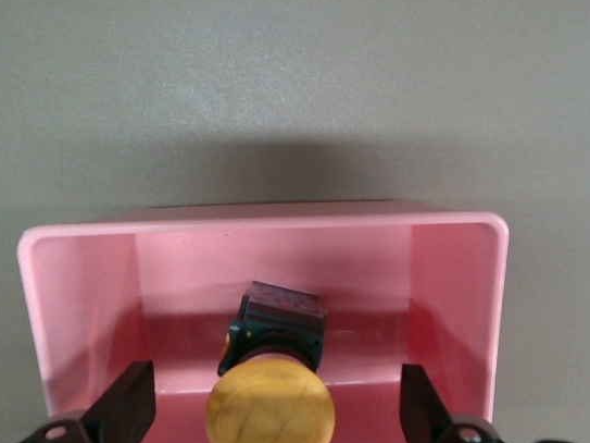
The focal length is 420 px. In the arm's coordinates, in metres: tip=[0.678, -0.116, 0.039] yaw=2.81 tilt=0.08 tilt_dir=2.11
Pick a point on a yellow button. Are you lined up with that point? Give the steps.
Yellow button: pixel (271, 416)
Spot straight below the gripper: (281, 374)
Gap right in the picture ≈ -0.003 m
Gap up in the picture ≈ 0.012 m, after correcting for the viewing angle (in raw pixels, the point is below the landing spot)
Picture right, in the arm's axes = (cos(yaw), sin(yaw)) = (cos(2.81), sin(2.81)) = (-0.946, 0.326)
Picture up, in the arm's axes = (-sin(yaw), cos(yaw)) = (-0.326, -0.946)
Move = gap right × picture right + gap up × picture up = -0.003 × (-0.946, 0.326) + 0.012 × (-0.326, -0.946) = (-0.001, -0.012) m
Goal = tip + move = (0.678, -0.116) + (-0.001, -0.012) = (0.677, -0.128) m
Length of the move = √((-0.001)² + (-0.012)²) = 0.012 m
Lined up (within 0.02 m)? 0.012 < 0.02, so yes
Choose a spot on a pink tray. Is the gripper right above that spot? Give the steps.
Pink tray: pixel (263, 220)
Spot straight below the gripper: (281, 374)
Gap right in the picture ≈ -0.003 m
Gap up in the picture ≈ 0.065 m
Picture right, in the arm's axes = (cos(yaw), sin(yaw)) = (cos(2.81), sin(2.81)) = (-0.946, 0.326)
Picture up, in the arm's axes = (-sin(yaw), cos(yaw)) = (-0.326, -0.946)
Move = gap right × picture right + gap up × picture up = -0.003 × (-0.946, 0.326) + 0.065 × (-0.326, -0.946) = (-0.018, -0.062) m
Goal = tip + move = (0.678, -0.116) + (-0.018, -0.062) = (0.660, -0.178) m
Length of the move = √((-0.018)² + (-0.062)²) = 0.065 m
Lined up (within 0.02 m)? 0.065 ≥ 0.02, so no
